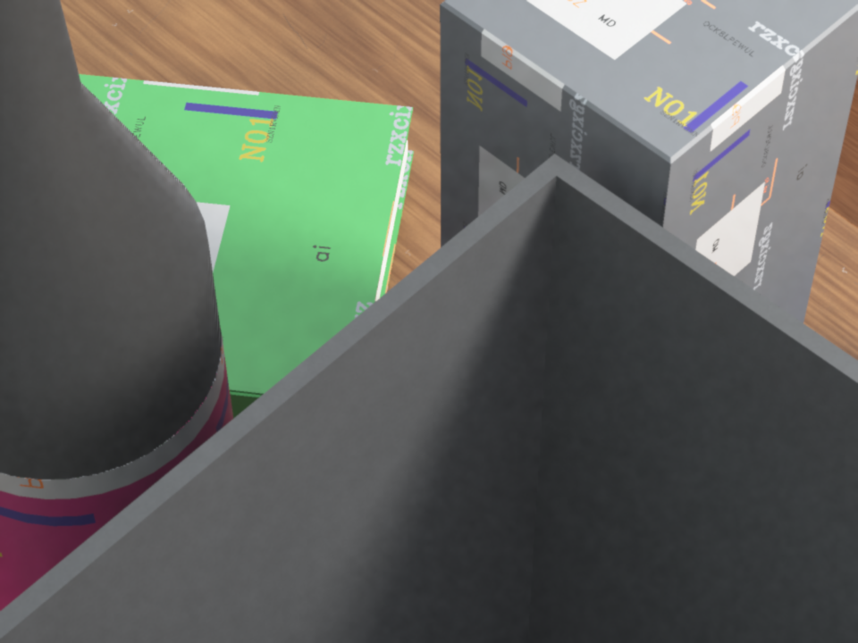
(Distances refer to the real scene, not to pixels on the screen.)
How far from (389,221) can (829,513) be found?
0.902 feet

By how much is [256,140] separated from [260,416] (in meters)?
0.320

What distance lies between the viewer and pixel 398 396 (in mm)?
474

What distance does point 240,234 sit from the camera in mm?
716

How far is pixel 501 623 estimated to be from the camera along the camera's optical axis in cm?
61.1

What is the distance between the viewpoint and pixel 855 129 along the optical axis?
5.943 feet

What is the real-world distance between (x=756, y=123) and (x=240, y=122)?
295 mm

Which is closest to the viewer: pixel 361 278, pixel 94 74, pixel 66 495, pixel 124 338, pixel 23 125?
pixel 23 125

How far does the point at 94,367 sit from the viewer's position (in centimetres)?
47.9

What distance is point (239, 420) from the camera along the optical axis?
1.419ft

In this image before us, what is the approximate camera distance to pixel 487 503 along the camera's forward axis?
55.0 centimetres

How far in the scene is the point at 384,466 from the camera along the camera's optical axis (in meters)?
0.490

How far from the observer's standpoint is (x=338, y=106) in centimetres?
75.0

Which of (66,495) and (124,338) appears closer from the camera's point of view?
(124,338)

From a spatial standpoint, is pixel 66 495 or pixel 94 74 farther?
pixel 94 74

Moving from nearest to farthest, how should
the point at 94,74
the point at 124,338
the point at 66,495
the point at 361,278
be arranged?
the point at 124,338 < the point at 66,495 < the point at 361,278 < the point at 94,74

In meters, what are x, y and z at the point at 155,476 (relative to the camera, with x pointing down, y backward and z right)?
(0.037, -0.520, -0.066)

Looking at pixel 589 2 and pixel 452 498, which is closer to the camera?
pixel 589 2

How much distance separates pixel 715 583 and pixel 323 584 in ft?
0.328

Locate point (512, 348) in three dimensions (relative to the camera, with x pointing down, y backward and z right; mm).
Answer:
(6, -507, 20)

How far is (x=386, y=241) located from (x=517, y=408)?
19.4cm

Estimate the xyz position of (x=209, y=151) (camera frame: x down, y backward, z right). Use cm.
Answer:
(-5.8, -73.8, -7.5)

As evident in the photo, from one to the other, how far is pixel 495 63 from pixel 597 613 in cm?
17.3
